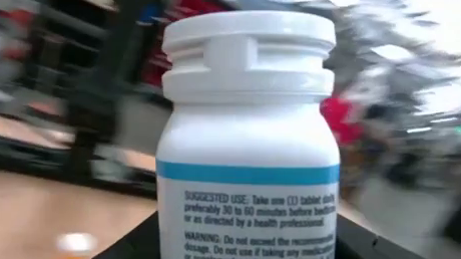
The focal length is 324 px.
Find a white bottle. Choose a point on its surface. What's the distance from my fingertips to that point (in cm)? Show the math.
Where the fingertips would meet: at (236, 207), depth ≈ 10.9 cm
White bottle: at (249, 160), depth ≈ 5.8 cm
Ahead = object depth - fingertip depth = 5.8 - 10.9 = -5.1 cm
Right of the fingertips ≈ -0.3 cm
Down from the fingertips ≈ -1.7 cm
Total distance = √(ahead² + right² + down²) = √((-5.1)² + (-0.3)² + (-1.7)²) = 5.4 cm
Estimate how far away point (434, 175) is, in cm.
390.5
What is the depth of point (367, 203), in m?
4.041
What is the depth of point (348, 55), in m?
3.994
